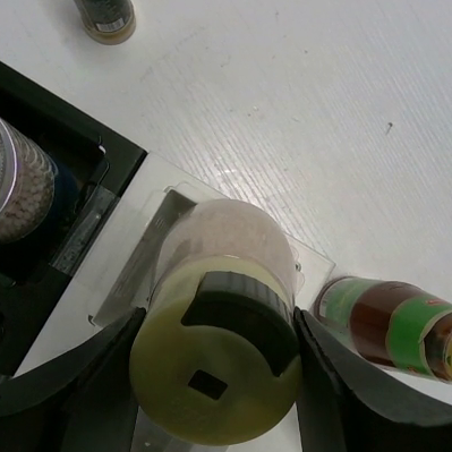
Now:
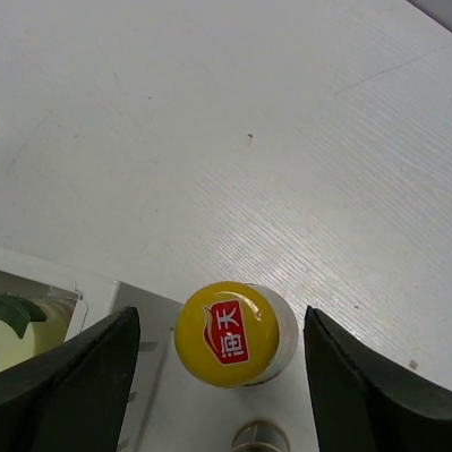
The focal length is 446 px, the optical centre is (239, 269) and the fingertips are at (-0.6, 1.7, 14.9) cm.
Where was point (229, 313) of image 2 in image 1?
out of view
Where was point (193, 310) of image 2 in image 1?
out of view
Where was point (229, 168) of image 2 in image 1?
[363, 150]
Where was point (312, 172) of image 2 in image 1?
[434, 178]
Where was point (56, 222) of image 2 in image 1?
[182, 148]
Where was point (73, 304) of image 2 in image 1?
[293, 273]
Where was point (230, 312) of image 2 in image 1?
out of view
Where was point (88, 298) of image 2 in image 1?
[306, 270]
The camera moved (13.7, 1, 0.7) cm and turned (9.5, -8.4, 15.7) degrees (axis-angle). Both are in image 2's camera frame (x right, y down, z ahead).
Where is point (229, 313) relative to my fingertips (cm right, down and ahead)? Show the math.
In image 1: out of view, so can't triangulate
Estimated depth ≈ 13.6 cm
Right of the camera = (x - centre x) · depth / focal length = (229 - 239) · 13.6 / 446 = -0.3 cm
Down from the camera = (y - centre y) · depth / focal length = (313 - 269) · 13.6 / 446 = 1.3 cm
Offset = (right, down, depth) - fingertips = (-0.3, 1.3, 13.6) - (-0.6, 1.7, 14.9) = (0.3, -0.4, -1.3) cm
If I closed now, would that point be between the fingertips? maybe
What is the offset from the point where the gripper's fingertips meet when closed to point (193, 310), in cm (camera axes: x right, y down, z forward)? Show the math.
In image 1: out of view, so can't triangulate
Estimated depth ≈ 13.8 cm
Right of the camera = (x - centre x) · depth / focal length = (193 - 239) · 13.8 / 446 = -1.4 cm
Down from the camera = (y - centre y) · depth / focal length = (310 - 269) · 13.8 / 446 = 1.3 cm
Offset = (right, down, depth) - fingertips = (-1.4, 1.3, 13.8) - (-0.6, 1.7, 14.9) = (-0.8, -0.4, -1.1) cm
If I closed now, would that point be between the fingertips? maybe
